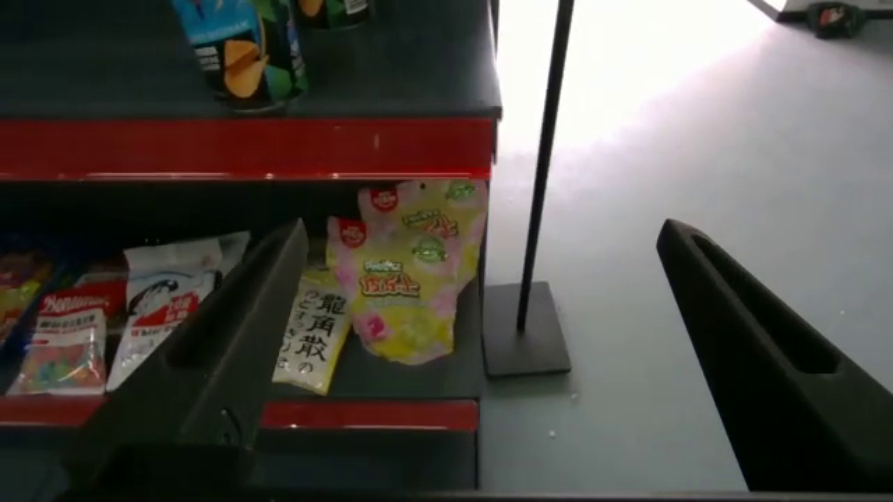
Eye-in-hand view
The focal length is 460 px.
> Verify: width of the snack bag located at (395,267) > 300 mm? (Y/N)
N
